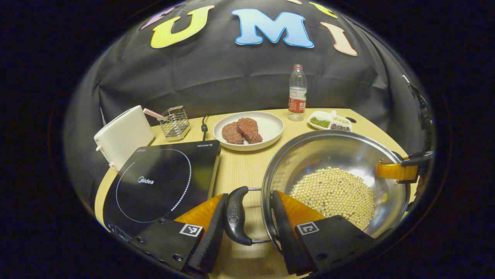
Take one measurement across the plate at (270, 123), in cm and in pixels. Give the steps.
True span ~ 20.6 cm
Opposite edges: (213, 131), (282, 131)
Span in the image = 282 - 213 = 69 px
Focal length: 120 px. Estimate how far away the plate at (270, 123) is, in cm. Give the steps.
Distance from the camera = focal length * true span / span in the image = 120 * 20.6 / 69 = 35.8 cm
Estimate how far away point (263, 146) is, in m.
0.294
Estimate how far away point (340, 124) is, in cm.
35.0
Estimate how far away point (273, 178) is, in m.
0.155
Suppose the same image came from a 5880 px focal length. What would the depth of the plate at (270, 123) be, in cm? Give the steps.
Distance from the camera = focal length * true span / span in the image = 5880 * 20.6 / 69 = 1755.5 cm
